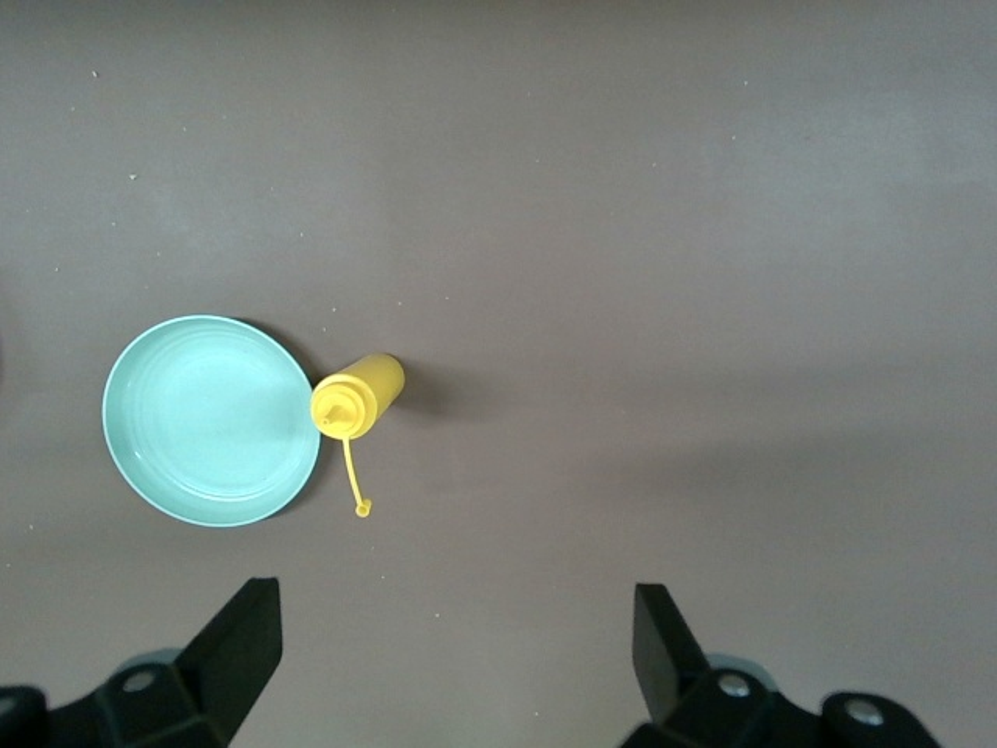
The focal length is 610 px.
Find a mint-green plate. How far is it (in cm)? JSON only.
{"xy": [212, 437], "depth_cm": 56.7}
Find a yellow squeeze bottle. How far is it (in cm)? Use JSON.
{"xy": [351, 398], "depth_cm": 41.6}
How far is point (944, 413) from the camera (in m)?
0.566
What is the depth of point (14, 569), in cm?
59.7
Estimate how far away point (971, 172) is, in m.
0.528
